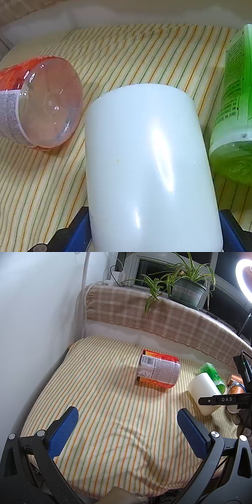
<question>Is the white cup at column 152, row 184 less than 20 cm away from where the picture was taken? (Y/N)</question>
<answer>Y</answer>
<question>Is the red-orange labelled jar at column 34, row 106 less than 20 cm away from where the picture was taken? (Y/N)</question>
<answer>Y</answer>
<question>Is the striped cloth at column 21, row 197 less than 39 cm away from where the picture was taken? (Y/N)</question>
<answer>Y</answer>
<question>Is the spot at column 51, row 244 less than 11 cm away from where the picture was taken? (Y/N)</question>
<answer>Y</answer>
